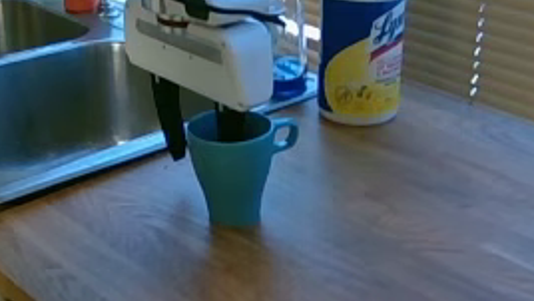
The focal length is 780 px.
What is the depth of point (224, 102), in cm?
73.1
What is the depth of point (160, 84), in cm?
80.6
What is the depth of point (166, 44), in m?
0.757
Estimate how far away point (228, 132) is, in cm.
75.1
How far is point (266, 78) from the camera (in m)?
0.702
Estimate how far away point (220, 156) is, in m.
0.770
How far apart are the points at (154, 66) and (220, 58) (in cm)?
11.5
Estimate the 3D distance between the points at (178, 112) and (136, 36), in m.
0.087
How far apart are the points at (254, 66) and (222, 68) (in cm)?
3.2
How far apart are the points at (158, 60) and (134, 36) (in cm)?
4.4
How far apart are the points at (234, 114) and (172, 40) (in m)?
0.095
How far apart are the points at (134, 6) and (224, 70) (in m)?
0.146
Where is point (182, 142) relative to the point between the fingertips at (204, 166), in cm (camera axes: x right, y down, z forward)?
-2.6, -2.8, 2.0
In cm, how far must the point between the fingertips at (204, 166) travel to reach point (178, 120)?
5.7
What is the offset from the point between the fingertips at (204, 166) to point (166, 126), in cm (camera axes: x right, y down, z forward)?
-4.1, -4.3, 0.6
